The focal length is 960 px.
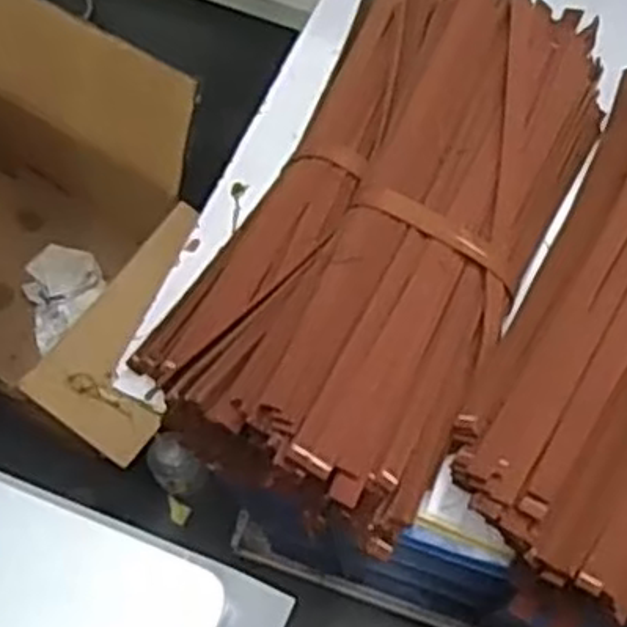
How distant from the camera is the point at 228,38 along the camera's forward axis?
4.754 feet

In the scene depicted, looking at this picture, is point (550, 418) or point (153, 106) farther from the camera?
point (153, 106)

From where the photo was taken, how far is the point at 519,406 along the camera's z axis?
1.924 feet

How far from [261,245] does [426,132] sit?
0.442ft

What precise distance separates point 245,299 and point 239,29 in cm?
89.6

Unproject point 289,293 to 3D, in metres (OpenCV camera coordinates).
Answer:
(-0.014, -0.013, 0.603)

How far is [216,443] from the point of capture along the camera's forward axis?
648mm

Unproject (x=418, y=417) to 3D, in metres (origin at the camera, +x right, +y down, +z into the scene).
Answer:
(0.065, 0.064, 0.588)

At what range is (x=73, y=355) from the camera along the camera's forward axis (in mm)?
960

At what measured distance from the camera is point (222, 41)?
4.771 feet

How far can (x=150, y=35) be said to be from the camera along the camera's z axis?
59.30 inches

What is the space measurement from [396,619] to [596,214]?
2.029 ft

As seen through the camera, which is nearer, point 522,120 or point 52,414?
point 522,120

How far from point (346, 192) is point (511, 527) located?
0.808 feet

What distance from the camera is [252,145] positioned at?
2.466 ft

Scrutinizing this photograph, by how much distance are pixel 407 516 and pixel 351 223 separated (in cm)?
18.7

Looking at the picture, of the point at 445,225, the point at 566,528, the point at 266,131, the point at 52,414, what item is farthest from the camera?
the point at 52,414

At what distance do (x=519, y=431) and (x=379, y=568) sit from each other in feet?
1.66

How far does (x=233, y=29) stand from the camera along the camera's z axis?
4.713ft

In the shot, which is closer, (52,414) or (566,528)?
(566,528)

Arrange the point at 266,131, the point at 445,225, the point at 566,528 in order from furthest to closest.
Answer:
the point at 266,131 > the point at 445,225 > the point at 566,528

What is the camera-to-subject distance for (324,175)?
0.66m

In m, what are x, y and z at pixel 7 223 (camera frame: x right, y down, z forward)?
(-0.405, -0.119, 1.323)
